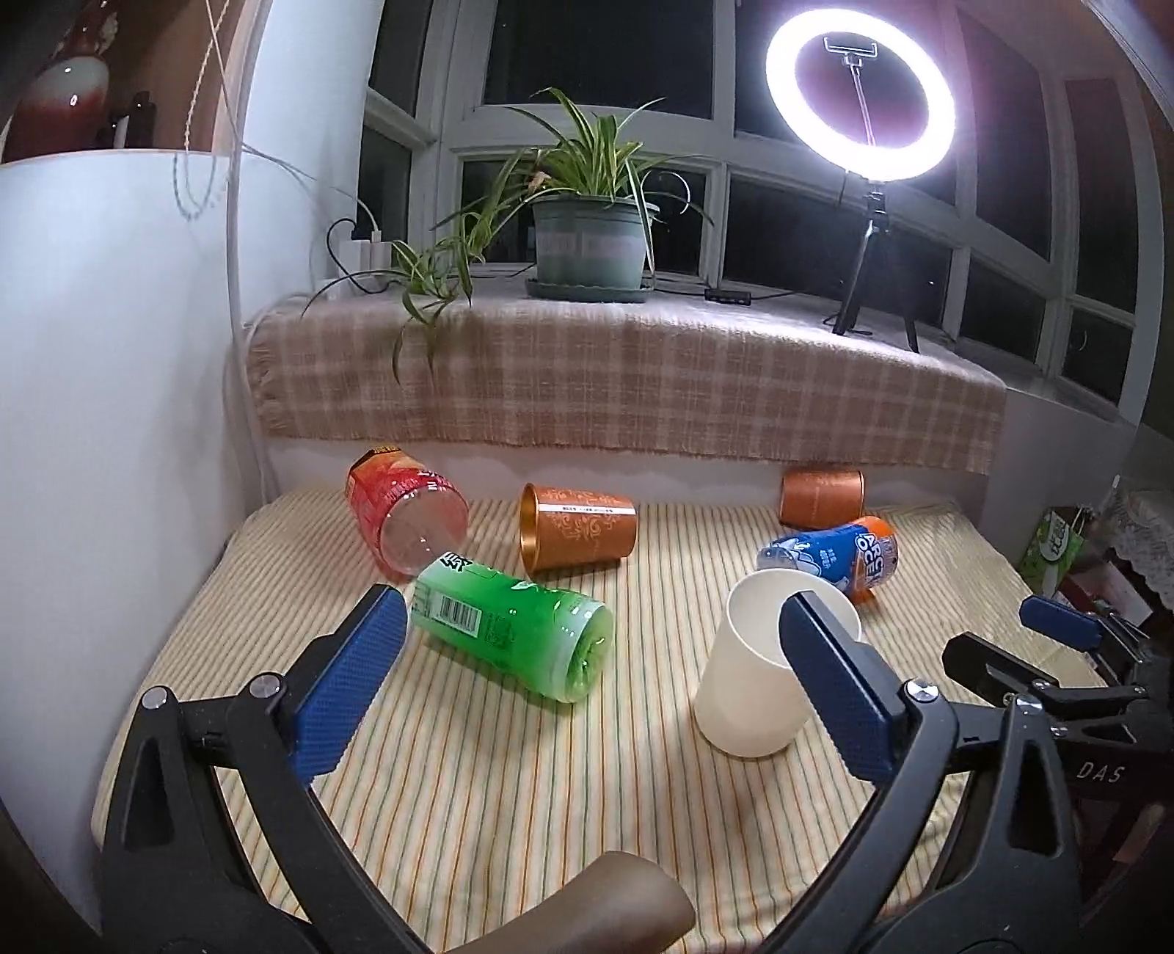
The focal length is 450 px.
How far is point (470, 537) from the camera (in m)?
0.40
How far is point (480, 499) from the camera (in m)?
0.46
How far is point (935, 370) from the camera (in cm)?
40.0
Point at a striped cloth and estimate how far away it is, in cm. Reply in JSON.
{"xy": [470, 793], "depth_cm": 18.8}
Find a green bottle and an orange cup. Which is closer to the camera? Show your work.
Green bottle: pixel (548, 637), depth: about 22.8 cm
Orange cup: pixel (564, 528), depth: about 33.4 cm
Depths: 22.8 < 33.4
Closer to the camera: green bottle
